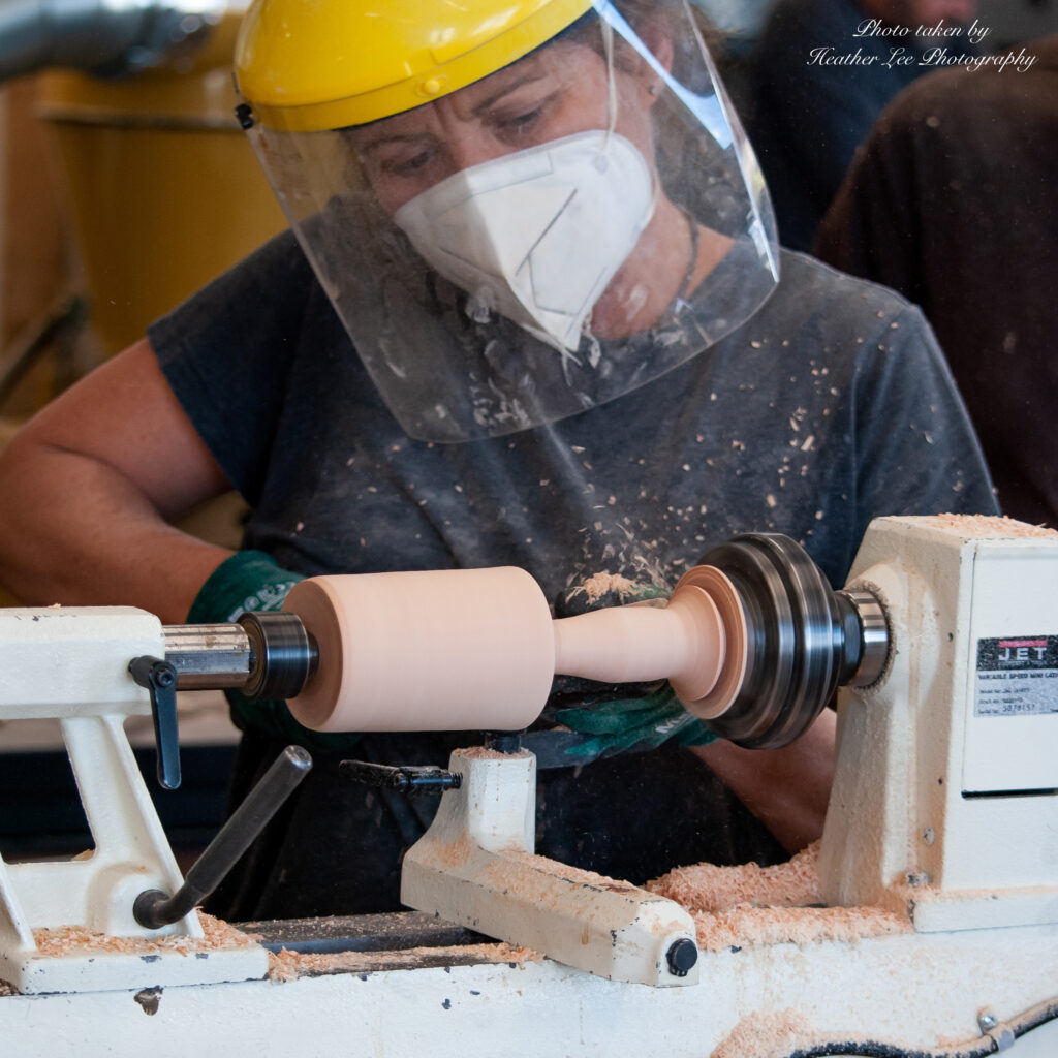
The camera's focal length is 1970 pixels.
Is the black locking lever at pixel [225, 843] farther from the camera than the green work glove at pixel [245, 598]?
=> No.
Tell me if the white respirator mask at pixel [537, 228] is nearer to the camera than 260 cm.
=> Yes.
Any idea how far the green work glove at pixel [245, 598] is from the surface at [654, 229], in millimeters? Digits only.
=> 306
